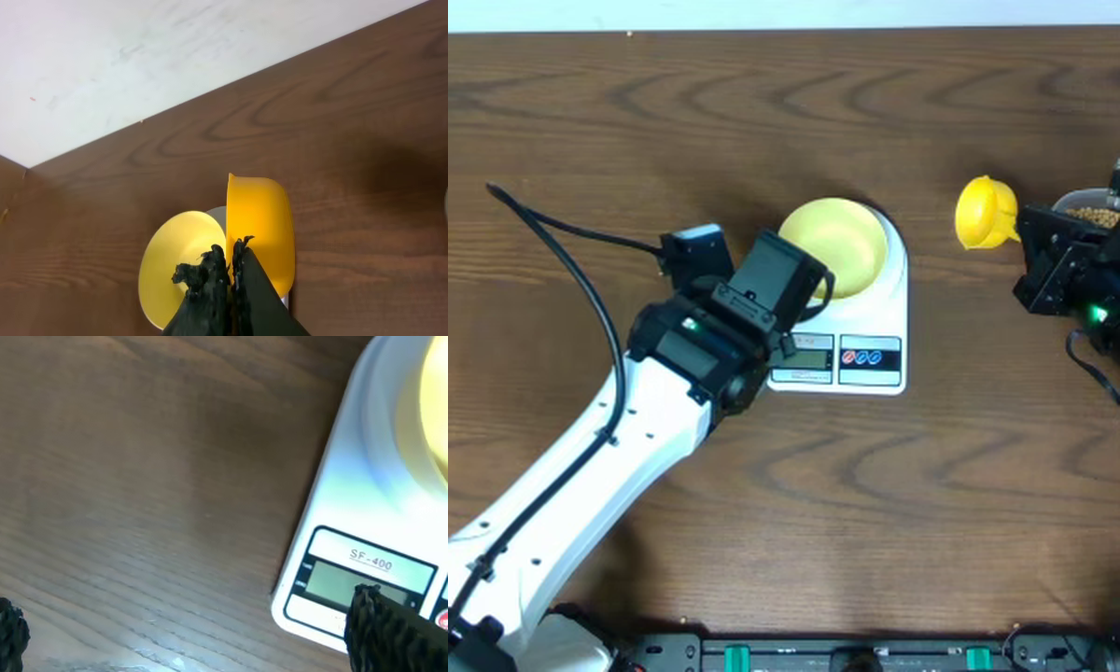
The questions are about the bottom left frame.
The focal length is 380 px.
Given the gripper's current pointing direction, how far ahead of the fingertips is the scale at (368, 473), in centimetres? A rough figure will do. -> approximately 12 cm
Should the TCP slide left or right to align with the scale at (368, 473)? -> right
